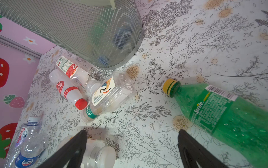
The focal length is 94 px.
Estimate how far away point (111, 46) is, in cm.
22.4
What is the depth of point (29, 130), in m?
0.367
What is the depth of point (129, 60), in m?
0.283
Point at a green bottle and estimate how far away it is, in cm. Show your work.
Location: (225, 116)
Edges: (210, 134), (237, 96)
Size in pixels = sqrt((237 - 210)^2 + (134 - 96)^2) = 47 px
Actual size: about 5.5 cm
Distance from the camera = focal length * actual size / size in pixels = 94 * 5.5 / 47 = 11.0 cm
